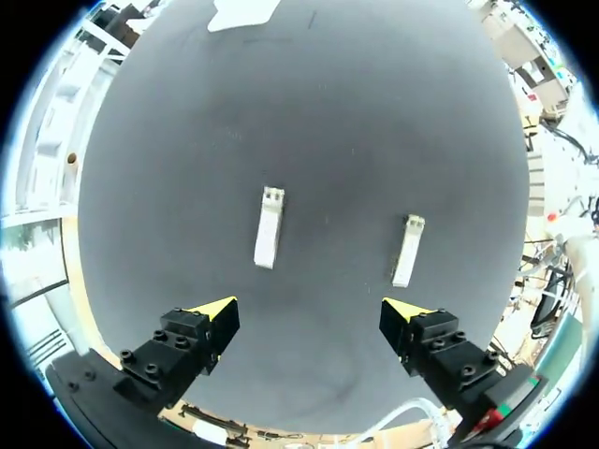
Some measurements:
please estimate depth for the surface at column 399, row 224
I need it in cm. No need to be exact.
15
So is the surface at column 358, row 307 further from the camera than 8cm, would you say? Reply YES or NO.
YES
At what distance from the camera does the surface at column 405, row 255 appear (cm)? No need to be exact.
14
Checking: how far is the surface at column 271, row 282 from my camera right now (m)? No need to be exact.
0.15
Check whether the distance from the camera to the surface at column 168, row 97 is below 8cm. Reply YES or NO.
NO
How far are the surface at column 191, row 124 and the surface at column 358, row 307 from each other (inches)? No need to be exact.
9
